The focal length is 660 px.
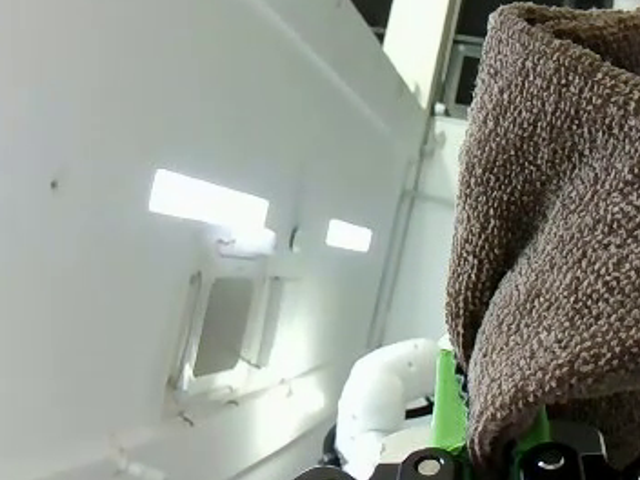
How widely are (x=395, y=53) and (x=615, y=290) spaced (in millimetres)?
6511

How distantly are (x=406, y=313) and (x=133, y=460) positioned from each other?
3.633 metres

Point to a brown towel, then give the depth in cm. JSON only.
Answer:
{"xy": [604, 230], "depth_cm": 10.4}

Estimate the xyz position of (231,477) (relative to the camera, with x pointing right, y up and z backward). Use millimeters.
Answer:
(-523, -1388, -3700)

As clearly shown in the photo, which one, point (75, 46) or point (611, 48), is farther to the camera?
point (75, 46)

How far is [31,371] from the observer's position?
211.4 cm

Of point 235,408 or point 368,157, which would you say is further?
point 368,157

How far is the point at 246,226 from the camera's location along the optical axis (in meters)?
3.383

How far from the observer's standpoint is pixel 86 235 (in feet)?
7.482

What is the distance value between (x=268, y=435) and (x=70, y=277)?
2.201 meters

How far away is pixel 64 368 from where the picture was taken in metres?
2.273

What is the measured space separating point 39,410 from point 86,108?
1071 mm

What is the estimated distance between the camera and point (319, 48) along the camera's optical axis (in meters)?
3.779

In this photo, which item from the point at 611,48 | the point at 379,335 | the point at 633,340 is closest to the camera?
the point at 633,340

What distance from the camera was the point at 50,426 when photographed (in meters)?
2.232

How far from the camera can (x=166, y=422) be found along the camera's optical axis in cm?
296.4

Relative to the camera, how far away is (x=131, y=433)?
8.950 ft

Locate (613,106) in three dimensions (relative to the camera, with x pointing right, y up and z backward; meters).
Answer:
(0.050, 0.022, -0.103)
